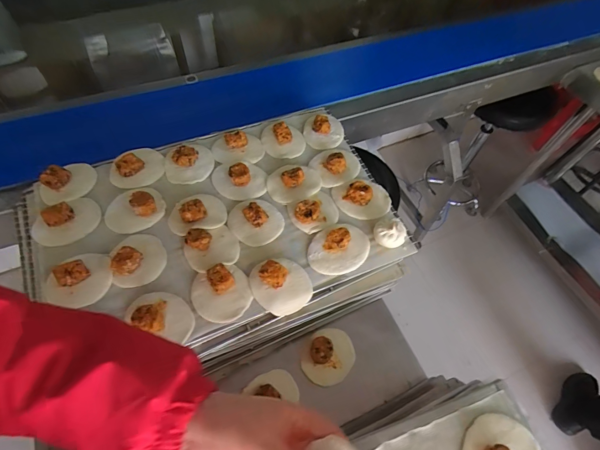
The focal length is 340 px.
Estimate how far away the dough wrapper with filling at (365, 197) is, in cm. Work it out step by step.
Endpoints: (333, 199), (390, 199)
Physical span ≈ 10.6 cm
Span in pixels = 390 − 333 = 57 px
Depth = focal length × physical span / span in pixels = 340 × 10.6 / 57 = 63.2 cm
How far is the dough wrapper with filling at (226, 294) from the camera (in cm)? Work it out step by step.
Endpoints: (190, 294), (252, 295)
Physical span ≈ 9.5 cm
Span in pixels = √((252 − 190)² + (295 − 294)²) = 62 px
Depth = focal length × physical span / span in pixels = 340 × 9.5 / 62 = 52.1 cm
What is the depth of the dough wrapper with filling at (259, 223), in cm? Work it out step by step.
Endpoints: (227, 223), (284, 223)
Physical span ≈ 10.0 cm
Span in pixels = 284 − 227 = 57 px
Depth = focal length × physical span / span in pixels = 340 × 10.0 / 57 = 59.6 cm
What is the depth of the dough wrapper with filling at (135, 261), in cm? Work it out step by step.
Endpoints: (110, 261), (167, 261)
Physical span ≈ 9.1 cm
Span in pixels = 167 − 110 = 57 px
Depth = focal length × physical span / span in pixels = 340 × 9.1 / 57 = 54.3 cm
